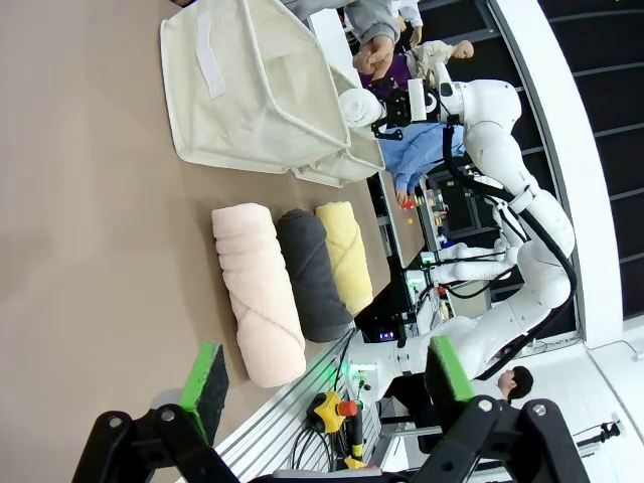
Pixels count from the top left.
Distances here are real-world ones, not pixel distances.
- Please estimate how far the point at (600,229) lies from the point at (507,30).
- 252 cm
- Please estimate how far the point at (101,296) lies from the point at (85,404).
- 9 cm
- Please estimate how far the point at (629,203) lies from the point at (309,291).
- 444 cm
- Say the depth of the point at (600,229).
- 332 cm
